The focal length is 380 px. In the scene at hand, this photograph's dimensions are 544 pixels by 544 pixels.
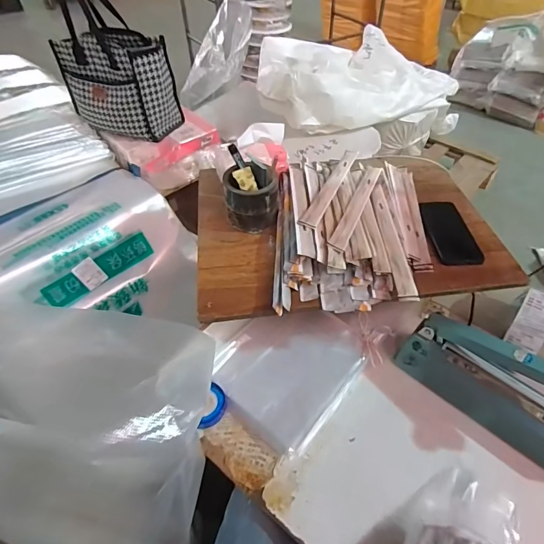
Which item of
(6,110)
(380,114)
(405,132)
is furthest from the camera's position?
(6,110)

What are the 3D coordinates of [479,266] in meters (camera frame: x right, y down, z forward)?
(0.361, -0.009, 0.633)

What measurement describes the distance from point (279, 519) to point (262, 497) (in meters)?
0.036

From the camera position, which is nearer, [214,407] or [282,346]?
[214,407]

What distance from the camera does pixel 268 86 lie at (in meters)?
1.478

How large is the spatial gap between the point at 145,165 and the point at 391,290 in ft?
2.657

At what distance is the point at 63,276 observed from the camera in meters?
0.924

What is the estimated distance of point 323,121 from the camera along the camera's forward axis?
4.784 feet

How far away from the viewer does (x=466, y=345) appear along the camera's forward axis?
0.587m

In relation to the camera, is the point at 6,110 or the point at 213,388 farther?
the point at 6,110

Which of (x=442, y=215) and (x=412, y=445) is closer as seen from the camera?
(x=412, y=445)

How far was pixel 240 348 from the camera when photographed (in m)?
0.678

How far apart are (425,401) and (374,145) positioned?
111.7 centimetres

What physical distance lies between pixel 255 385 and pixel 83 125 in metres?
0.957

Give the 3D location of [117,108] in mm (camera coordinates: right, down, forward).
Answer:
(-430, -460, 1071)

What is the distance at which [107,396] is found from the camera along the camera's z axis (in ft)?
2.213

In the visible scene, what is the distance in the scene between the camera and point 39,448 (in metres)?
0.613

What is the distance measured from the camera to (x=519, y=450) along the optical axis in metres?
0.576

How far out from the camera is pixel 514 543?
50.5cm

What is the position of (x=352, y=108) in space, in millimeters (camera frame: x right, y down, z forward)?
(316, -640, 1441)

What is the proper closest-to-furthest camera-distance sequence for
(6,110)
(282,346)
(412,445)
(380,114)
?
(412,445) < (282,346) < (380,114) < (6,110)

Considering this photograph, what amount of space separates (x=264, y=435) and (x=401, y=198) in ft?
1.638

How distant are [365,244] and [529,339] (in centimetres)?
32.4
